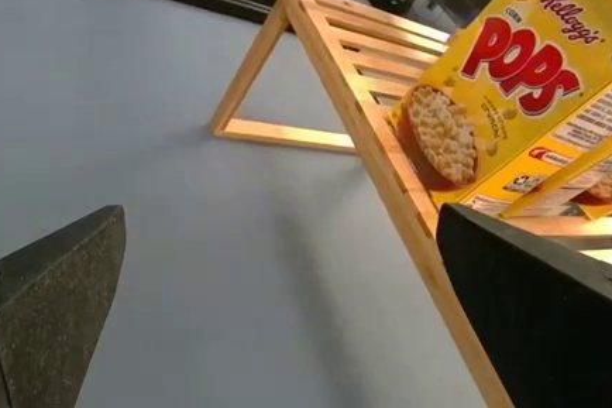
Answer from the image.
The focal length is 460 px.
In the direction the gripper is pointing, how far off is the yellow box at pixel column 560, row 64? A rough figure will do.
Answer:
10 centimetres
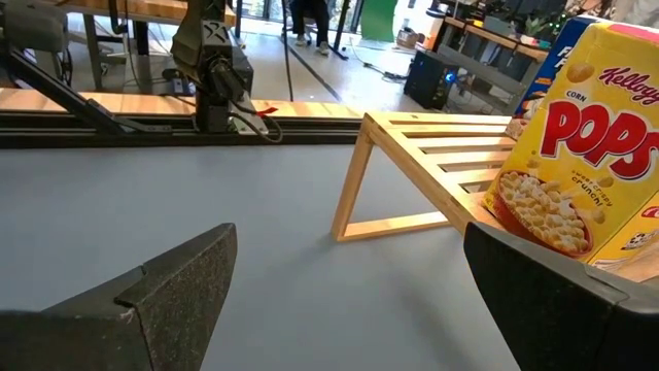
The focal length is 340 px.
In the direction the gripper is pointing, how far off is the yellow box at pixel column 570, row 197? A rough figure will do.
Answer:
7 centimetres
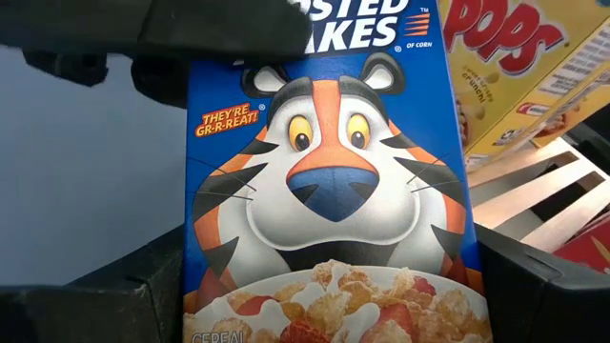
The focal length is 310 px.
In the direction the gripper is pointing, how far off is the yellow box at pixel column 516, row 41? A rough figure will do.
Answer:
6 centimetres
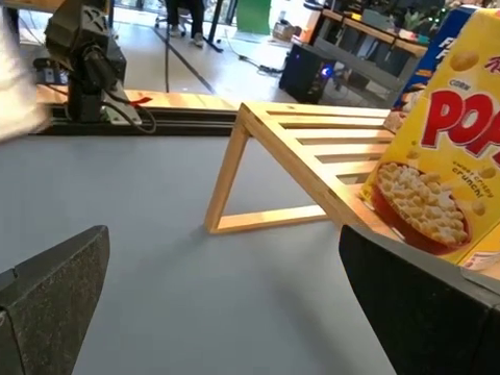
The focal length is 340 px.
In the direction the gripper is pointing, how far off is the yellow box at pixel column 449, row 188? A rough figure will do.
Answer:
7 centimetres
